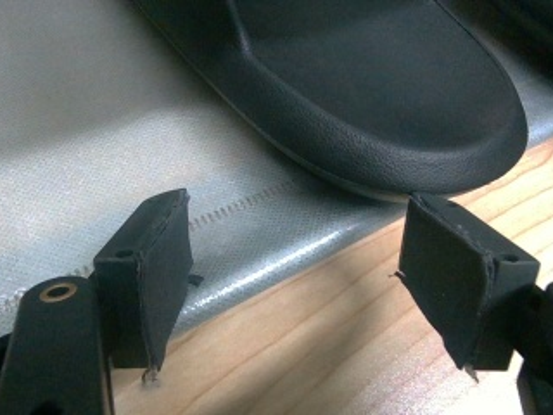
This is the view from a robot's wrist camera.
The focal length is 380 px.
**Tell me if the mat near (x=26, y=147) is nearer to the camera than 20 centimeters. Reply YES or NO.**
YES.

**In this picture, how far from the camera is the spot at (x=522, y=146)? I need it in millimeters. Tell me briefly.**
The range from the camera to the spot at (x=522, y=146) is 114 millimeters.

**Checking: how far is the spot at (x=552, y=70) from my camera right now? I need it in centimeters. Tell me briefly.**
Along the camera's viewing axis, the spot at (x=552, y=70) is 18.1 centimeters out.

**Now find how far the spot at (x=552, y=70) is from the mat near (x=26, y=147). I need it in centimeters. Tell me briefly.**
The estimated distance from the spot at (x=552, y=70) to the mat near (x=26, y=147) is 22.7 centimeters.

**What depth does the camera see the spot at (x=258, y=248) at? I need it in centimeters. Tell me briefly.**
Along the camera's viewing axis, the spot at (x=258, y=248) is 11.1 centimeters out.

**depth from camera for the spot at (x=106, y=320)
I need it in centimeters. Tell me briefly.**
Along the camera's viewing axis, the spot at (x=106, y=320) is 6.7 centimeters out.

